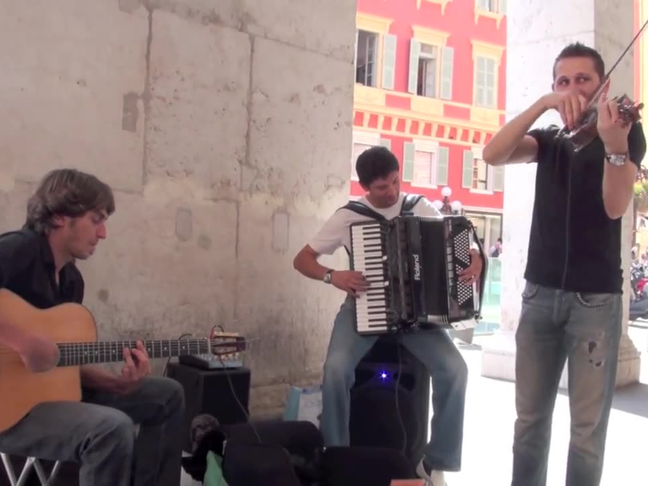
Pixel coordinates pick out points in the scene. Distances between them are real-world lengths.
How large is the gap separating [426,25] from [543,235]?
20.9 m

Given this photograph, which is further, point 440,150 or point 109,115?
point 440,150

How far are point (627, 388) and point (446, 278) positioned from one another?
10.8 ft

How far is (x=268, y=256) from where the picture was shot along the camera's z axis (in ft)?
13.2

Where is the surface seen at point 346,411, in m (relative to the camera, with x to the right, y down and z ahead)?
(0.10, 0.73, 3.15)

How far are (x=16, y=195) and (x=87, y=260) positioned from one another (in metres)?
0.45

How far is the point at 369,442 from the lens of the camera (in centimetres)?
319

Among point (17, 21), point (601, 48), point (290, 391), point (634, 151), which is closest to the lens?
point (634, 151)

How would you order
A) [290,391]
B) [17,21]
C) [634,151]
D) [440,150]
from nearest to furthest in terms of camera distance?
[634,151] → [17,21] → [290,391] → [440,150]

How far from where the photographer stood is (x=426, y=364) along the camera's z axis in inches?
126

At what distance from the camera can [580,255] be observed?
2.40 meters

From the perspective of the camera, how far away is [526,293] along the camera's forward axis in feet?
8.34

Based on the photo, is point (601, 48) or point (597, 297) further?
point (601, 48)

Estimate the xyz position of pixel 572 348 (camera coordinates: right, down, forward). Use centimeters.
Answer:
(82, 35, 244)

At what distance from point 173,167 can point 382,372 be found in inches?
56.9

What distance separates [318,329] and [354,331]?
1.06 metres

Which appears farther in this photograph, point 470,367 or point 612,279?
point 470,367

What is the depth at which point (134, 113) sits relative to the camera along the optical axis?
11.4 ft

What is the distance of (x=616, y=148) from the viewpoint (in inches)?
84.2

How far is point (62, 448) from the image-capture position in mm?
2122

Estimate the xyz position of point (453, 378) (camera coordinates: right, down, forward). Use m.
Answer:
(0.56, 0.58, 3.15)

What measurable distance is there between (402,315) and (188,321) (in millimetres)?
1210

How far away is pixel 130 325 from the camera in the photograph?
137 inches
